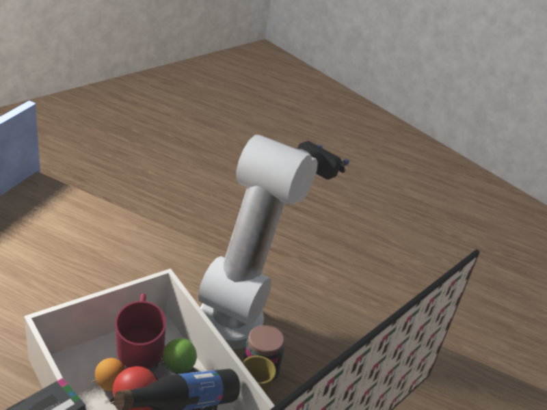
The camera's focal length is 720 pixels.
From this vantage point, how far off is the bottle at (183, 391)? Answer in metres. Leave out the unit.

1.19

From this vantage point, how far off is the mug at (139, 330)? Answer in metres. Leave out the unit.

1.40

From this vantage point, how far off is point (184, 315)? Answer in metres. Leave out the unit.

1.46

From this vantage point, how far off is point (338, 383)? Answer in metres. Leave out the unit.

1.02

